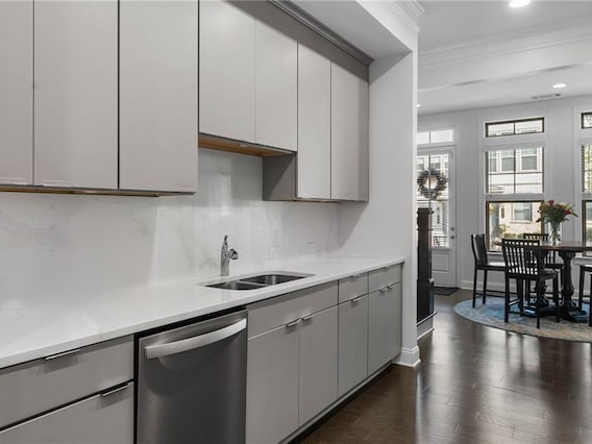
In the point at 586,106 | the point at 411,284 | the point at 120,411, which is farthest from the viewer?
the point at 586,106

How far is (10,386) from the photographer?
4.00ft

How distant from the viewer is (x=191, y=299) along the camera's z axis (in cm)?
199

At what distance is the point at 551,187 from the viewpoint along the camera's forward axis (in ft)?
22.5

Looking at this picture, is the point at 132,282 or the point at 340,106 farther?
the point at 340,106

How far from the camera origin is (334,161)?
11.2 feet

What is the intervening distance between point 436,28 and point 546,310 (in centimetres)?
360

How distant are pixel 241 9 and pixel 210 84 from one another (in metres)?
0.54

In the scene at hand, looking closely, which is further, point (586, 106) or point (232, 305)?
point (586, 106)

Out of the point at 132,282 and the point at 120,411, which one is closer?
the point at 120,411

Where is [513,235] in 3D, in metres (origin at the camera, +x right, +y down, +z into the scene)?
(3.49, 0.21, 7.22)

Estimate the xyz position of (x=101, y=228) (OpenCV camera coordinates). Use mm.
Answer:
(-928, 32, 2114)

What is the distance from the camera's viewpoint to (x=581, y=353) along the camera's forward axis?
4.14 meters

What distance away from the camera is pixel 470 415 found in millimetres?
2880

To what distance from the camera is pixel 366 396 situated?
317 cm

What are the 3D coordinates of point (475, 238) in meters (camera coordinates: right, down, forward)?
(2.51, 0.23, 6.27)

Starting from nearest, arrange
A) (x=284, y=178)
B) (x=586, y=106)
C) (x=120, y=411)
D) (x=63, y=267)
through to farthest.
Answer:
(x=120, y=411), (x=63, y=267), (x=284, y=178), (x=586, y=106)

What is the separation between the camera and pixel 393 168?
3.86 metres

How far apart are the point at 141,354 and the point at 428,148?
7.14 metres

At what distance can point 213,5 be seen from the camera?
2277mm

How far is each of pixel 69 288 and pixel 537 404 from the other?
3.01 m

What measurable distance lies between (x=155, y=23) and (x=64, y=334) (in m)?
1.37

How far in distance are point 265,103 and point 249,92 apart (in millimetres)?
162
